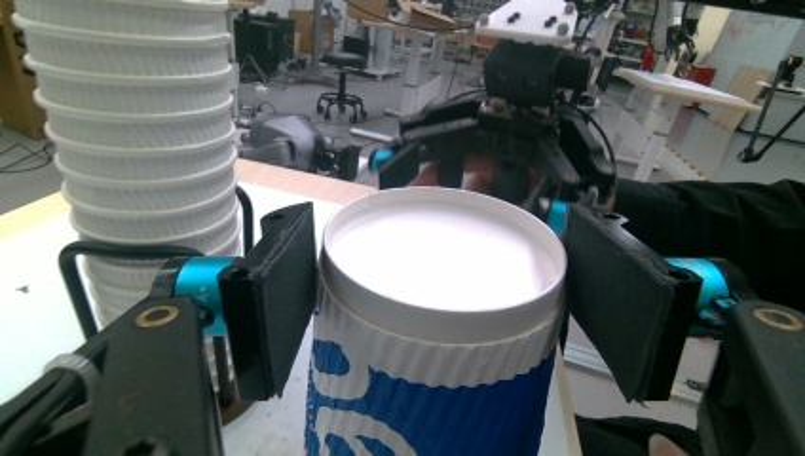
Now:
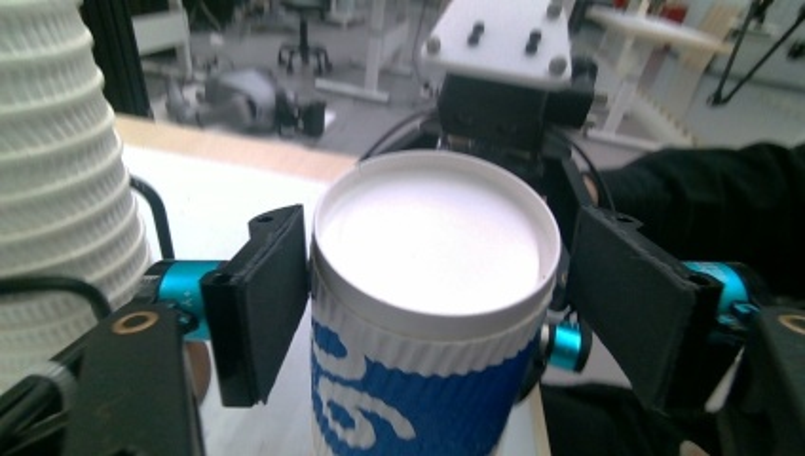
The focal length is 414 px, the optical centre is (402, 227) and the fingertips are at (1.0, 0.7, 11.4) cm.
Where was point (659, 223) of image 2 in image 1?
[673, 236]
